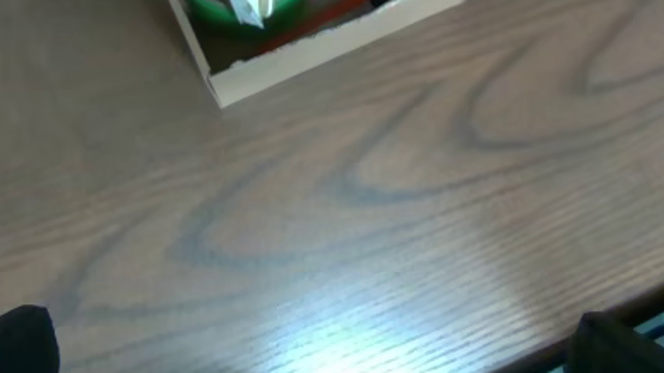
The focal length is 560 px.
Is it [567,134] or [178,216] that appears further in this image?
[567,134]

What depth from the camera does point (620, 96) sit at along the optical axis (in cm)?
41.5

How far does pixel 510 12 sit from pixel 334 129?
0.521 feet

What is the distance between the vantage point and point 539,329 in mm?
401

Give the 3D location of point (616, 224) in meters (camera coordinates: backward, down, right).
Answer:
(-0.411, 0.027, 0.205)

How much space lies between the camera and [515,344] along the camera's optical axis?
39.9cm

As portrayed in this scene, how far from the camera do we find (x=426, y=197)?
396mm

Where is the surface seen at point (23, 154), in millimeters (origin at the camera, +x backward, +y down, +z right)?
(-368, -22, -211)

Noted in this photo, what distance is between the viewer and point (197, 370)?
0.38 meters

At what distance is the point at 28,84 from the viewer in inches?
14.53

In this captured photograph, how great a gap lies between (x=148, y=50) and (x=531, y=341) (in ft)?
1.10

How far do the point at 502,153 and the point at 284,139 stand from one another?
15.6 centimetres

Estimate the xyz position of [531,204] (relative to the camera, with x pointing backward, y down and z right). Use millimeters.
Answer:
(-404, 12, 142)

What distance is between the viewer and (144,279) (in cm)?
37.4

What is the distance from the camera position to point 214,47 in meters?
0.38

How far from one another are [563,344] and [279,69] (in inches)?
10.77

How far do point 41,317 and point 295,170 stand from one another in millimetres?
297

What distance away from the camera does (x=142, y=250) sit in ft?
1.23

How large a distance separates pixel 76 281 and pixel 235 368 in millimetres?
121

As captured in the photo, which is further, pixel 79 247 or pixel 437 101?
pixel 437 101
